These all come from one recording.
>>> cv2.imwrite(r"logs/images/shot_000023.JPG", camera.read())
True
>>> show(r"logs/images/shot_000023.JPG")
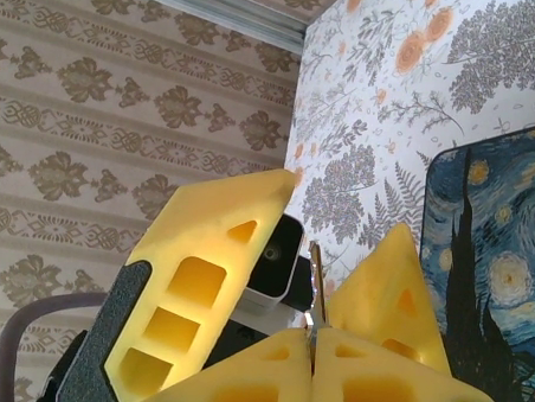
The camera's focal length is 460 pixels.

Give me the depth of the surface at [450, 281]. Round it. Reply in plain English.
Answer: From the lens, the surface at [450, 281] is about 23 centimeters away.
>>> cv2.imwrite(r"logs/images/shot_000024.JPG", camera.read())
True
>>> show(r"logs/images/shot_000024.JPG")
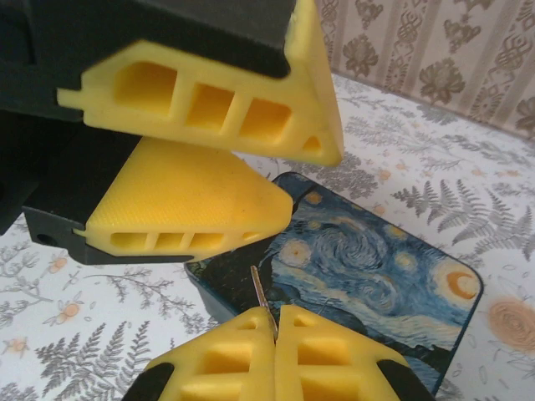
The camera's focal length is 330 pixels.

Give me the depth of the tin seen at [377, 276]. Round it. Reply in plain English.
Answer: In this image, the depth of the tin seen at [377, 276] is roughly 22 centimeters.
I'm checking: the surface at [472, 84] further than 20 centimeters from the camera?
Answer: Yes.
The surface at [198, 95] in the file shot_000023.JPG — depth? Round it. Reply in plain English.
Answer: In camera coordinates, the surface at [198, 95] in the file shot_000023.JPG has a depth of 73 centimeters.
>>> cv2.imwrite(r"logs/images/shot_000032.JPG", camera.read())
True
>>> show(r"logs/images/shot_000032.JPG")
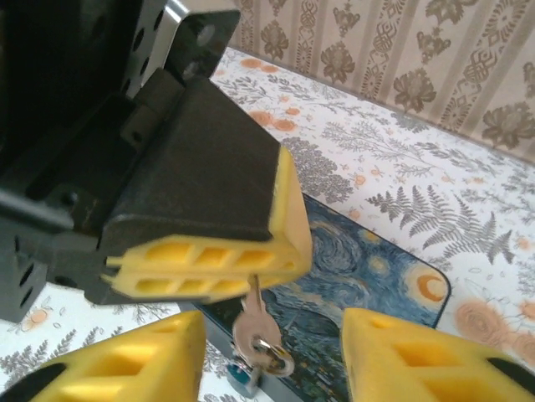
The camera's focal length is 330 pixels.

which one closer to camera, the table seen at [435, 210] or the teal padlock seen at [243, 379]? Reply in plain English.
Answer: Looking at the table seen at [435, 210] and the teal padlock seen at [243, 379], what sits nearer the lens is the teal padlock.
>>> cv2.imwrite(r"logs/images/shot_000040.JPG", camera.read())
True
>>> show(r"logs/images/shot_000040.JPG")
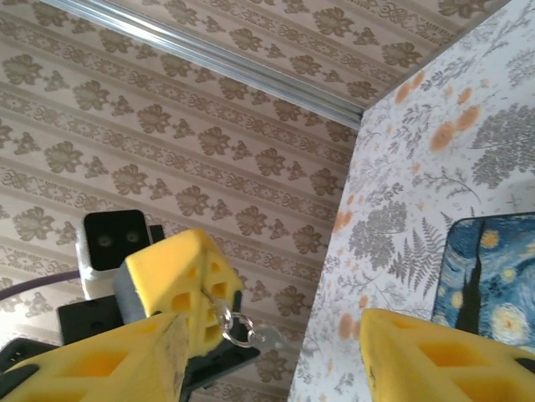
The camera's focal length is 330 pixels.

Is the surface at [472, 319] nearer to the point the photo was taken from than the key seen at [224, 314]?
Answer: No.
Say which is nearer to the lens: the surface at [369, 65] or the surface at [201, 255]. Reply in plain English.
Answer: The nearer to the camera, of the surface at [369, 65] and the surface at [201, 255], is the surface at [201, 255].
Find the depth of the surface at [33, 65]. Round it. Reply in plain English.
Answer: Along the camera's viewing axis, the surface at [33, 65] is 67 centimeters out.
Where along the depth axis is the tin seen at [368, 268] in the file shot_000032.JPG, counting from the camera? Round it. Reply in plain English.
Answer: The distance from the camera to the tin seen at [368, 268] in the file shot_000032.JPG comes out to 23 centimeters.
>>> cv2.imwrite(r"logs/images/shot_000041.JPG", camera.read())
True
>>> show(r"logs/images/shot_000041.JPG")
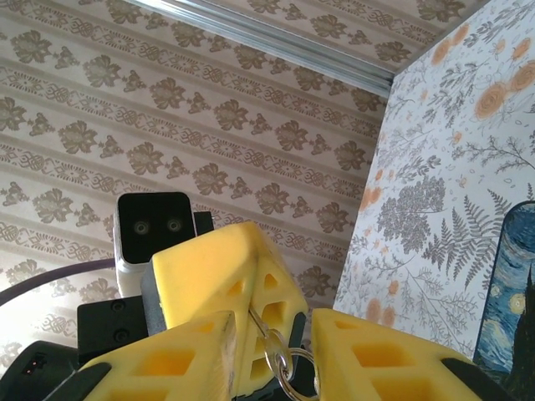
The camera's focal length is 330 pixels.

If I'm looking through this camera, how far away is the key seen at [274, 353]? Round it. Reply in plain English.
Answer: Along the camera's viewing axis, the key seen at [274, 353] is 11 centimeters out.
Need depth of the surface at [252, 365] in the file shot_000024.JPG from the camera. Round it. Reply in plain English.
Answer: The surface at [252, 365] in the file shot_000024.JPG sits 6 centimeters from the camera.
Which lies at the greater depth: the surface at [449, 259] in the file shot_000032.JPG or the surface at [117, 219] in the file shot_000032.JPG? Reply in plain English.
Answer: Comparing how far the surface at [449, 259] in the file shot_000032.JPG and the surface at [117, 219] in the file shot_000032.JPG are from the camera, the farther is the surface at [449, 259] in the file shot_000032.JPG.
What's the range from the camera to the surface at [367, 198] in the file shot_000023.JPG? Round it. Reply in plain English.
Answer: The surface at [367, 198] in the file shot_000023.JPG sits 45 centimeters from the camera.
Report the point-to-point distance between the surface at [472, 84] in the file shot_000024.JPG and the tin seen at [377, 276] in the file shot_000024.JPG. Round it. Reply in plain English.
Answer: As the crow flies, the surface at [472, 84] in the file shot_000024.JPG to the tin seen at [377, 276] in the file shot_000024.JPG is 40 centimeters.
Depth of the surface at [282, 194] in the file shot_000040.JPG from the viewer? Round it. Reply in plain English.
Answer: The scene depth at the surface at [282, 194] in the file shot_000040.JPG is 75 centimeters.
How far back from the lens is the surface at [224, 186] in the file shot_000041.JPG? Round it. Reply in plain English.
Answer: The distance between the lens and the surface at [224, 186] in the file shot_000041.JPG is 68 centimeters.
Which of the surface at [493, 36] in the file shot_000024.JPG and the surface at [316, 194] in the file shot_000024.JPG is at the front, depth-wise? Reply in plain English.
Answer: Of the two, the surface at [493, 36] in the file shot_000024.JPG and the surface at [316, 194] in the file shot_000024.JPG, the one nearest the camera is the surface at [316, 194] in the file shot_000024.JPG.
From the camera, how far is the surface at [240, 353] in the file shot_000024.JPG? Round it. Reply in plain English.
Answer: Looking through the camera, the surface at [240, 353] in the file shot_000024.JPG is about 7 centimeters away.
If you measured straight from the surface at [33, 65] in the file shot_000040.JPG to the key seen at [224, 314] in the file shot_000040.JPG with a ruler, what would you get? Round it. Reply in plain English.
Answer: A straight line from the surface at [33, 65] in the file shot_000040.JPG to the key seen at [224, 314] in the file shot_000040.JPG would be 76 centimeters long.
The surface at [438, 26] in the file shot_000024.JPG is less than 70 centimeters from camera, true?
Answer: Yes.
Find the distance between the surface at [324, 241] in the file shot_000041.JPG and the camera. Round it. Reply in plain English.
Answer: Along the camera's viewing axis, the surface at [324, 241] in the file shot_000041.JPG is 70 centimeters out.
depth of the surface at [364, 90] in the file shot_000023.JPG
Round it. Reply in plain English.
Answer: From the look of it, the surface at [364, 90] in the file shot_000023.JPG is 50 centimeters from the camera.
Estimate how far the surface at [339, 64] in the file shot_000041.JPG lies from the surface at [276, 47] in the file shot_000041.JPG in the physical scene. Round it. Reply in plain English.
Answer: The distance separating the surface at [276, 47] in the file shot_000041.JPG and the surface at [339, 64] in the file shot_000041.JPG is roughly 14 centimeters.
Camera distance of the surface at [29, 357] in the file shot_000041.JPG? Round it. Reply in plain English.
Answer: The surface at [29, 357] in the file shot_000041.JPG has a depth from the camera of 19 centimeters.
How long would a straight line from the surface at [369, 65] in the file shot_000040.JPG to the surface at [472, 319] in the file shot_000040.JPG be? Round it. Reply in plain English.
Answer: The distance separating the surface at [369, 65] in the file shot_000040.JPG and the surface at [472, 319] in the file shot_000040.JPG is roughly 55 centimeters.
